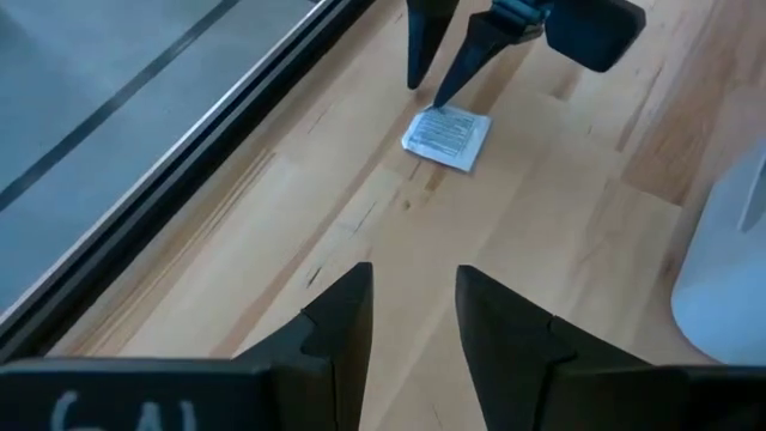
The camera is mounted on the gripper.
(1) How far do the fingertips need to slide left or right to match up with the dark frame rail at (180, 156)?
Solution: left by 15.0 centimeters
(2) Estimate how much forward motion is left before the fingertips draw even with the dark frame rail at (180, 156).
Solution: about 16.4 centimeters
(3) in gripper frame, up/down to the dark frame rail at (180, 156)?
Solution: up by 0.6 centimeters
